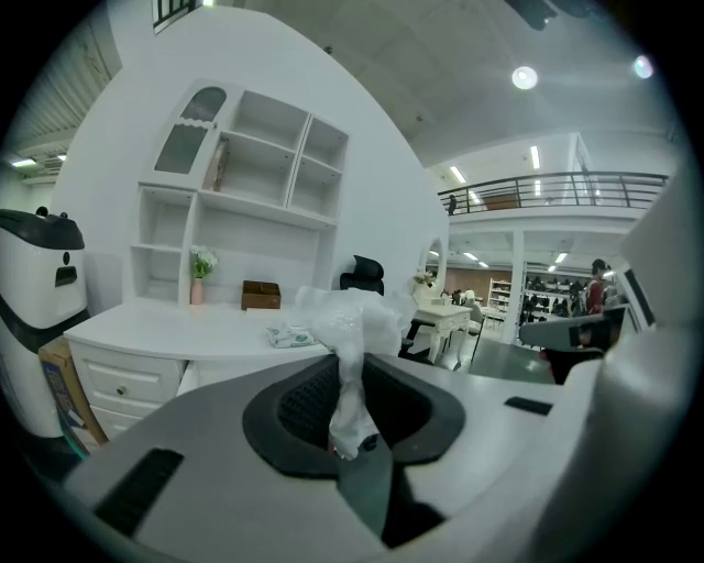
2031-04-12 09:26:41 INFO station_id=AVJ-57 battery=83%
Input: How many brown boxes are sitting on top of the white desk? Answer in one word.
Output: One
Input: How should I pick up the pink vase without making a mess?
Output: Grip it gently around its body and keep it upright so the flowers don't fall out.
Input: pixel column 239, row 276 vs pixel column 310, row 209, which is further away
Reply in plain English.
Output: The farther one is pixel column 310, row 209.
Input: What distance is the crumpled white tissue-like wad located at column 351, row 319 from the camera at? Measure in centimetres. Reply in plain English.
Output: The camera is 10.7 centimetres from the crumpled white tissue-like wad located at column 351, row 319.
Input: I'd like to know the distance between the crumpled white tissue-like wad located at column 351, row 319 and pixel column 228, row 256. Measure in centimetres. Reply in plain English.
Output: ~93.6 centimetres
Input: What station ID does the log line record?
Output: The station ID in the log line is AVJ-57.
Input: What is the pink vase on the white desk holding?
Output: White flowers with green leaves
